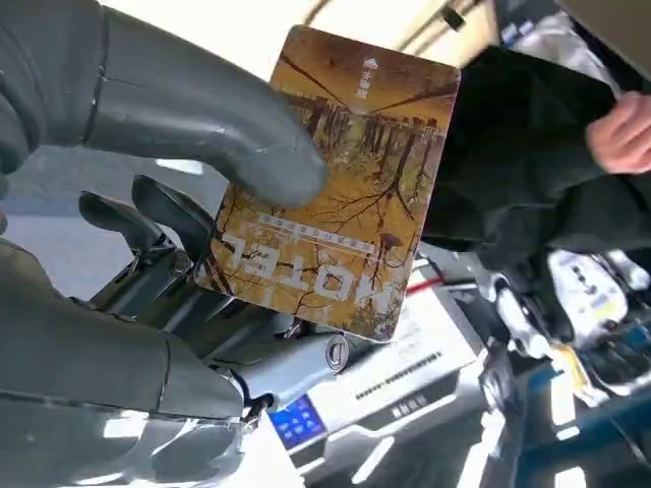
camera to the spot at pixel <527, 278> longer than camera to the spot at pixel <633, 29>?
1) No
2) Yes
2
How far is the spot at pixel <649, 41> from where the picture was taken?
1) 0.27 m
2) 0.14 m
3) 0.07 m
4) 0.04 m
1
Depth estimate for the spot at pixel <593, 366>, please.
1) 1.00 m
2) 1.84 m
2
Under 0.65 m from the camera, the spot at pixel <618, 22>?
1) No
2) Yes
2
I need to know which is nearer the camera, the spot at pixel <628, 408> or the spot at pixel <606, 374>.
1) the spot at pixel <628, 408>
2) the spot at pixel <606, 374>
2
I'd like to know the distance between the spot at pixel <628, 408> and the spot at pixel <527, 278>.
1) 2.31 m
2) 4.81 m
1
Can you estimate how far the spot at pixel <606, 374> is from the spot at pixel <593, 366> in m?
0.05 m
